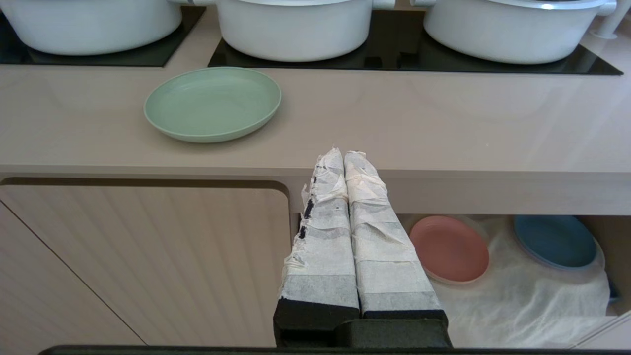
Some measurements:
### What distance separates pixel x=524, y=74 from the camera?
about 60.4 centimetres

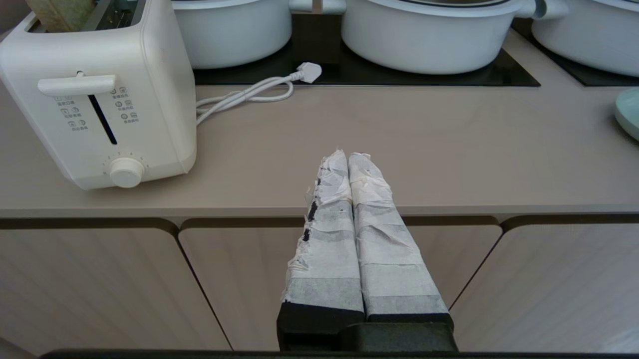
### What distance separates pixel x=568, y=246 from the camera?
about 43.9 centimetres

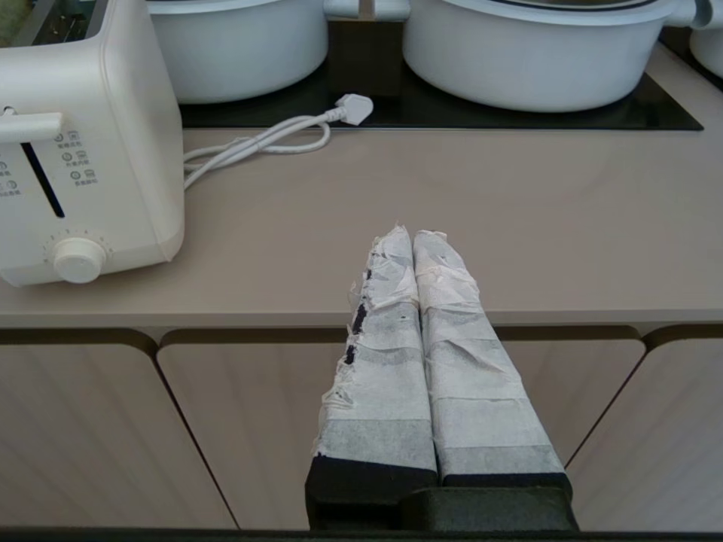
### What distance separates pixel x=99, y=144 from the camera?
about 29.8 centimetres

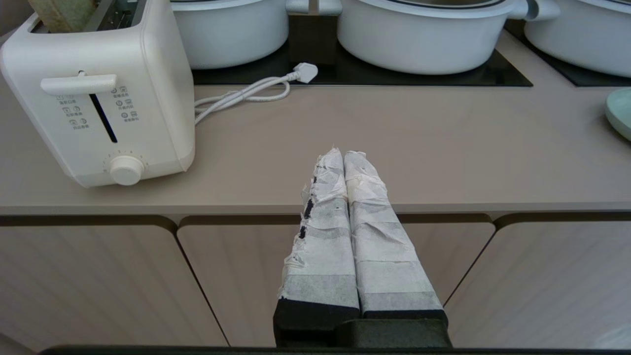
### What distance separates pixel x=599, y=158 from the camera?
about 44.2 centimetres

